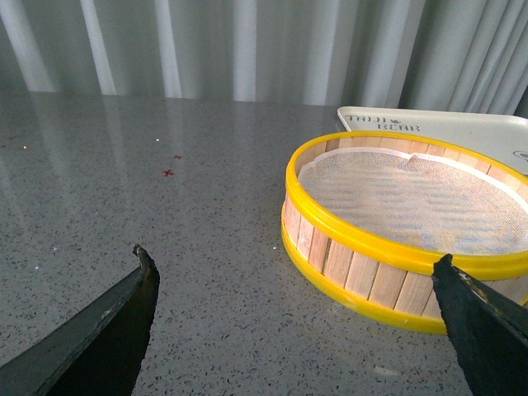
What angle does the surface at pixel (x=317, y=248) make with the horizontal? about 89°
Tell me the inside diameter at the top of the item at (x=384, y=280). about 21 cm
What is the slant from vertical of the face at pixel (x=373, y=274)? about 1°
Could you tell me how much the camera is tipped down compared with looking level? about 31°
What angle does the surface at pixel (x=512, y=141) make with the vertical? about 89°
